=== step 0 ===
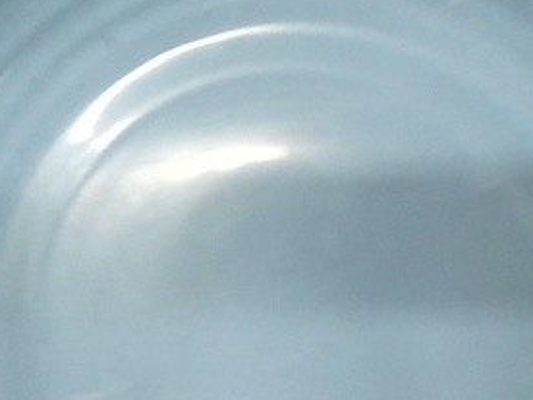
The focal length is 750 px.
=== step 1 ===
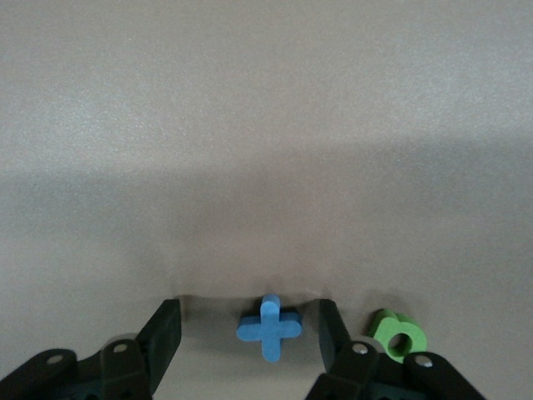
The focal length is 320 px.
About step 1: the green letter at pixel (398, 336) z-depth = 150 millimetres.
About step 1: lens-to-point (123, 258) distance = 153 millimetres.
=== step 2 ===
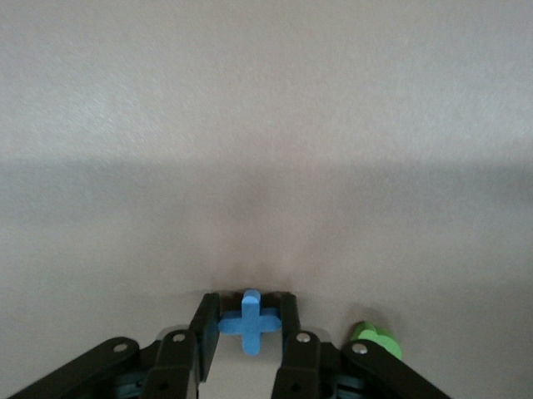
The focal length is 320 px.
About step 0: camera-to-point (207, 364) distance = 164 millimetres.
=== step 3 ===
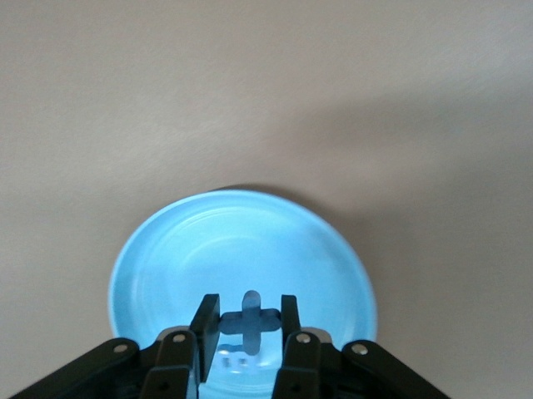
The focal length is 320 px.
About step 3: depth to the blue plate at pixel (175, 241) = 253 millimetres.
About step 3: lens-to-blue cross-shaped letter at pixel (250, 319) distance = 145 millimetres.
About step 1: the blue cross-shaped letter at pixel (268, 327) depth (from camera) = 147 millimetres.
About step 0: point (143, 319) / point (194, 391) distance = 19 millimetres.
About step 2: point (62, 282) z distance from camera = 162 millimetres.
